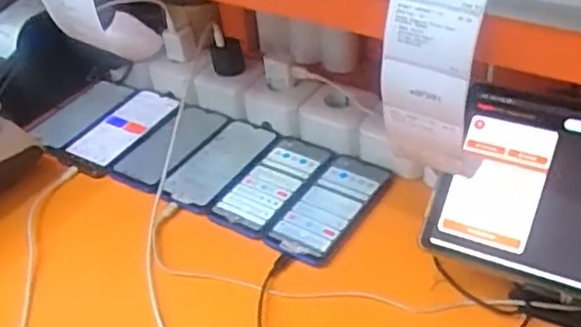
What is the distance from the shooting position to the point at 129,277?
0.717m

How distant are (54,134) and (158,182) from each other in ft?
0.700

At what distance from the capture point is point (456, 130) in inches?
18.17

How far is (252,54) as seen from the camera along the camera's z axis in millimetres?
937

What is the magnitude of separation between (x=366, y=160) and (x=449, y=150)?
0.908 feet

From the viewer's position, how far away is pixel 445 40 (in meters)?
0.415

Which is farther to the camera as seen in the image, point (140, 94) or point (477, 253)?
point (140, 94)

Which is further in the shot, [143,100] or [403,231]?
[143,100]

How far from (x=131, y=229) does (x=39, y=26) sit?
1.103 feet

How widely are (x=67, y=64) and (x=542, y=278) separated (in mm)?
685

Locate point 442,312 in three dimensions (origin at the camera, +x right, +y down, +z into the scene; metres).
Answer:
(0.142, 0.139, 0.591)

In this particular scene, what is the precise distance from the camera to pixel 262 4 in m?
0.492

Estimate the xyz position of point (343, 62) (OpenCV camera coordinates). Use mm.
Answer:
(70, -133, 846)

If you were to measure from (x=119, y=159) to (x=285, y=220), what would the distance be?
0.252 meters

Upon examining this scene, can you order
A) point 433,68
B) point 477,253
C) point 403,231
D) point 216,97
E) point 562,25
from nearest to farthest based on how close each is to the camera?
point 562,25 → point 433,68 → point 477,253 → point 403,231 → point 216,97

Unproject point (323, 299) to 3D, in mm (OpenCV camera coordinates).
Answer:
(32, 132, 612)

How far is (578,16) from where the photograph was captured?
36.8cm

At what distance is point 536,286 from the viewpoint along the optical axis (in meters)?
0.548

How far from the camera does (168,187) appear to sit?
74.3cm

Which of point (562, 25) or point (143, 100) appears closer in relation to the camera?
point (562, 25)

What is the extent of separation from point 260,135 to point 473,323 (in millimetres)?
357

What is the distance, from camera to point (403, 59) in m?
0.438

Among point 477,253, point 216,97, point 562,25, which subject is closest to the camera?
point 562,25
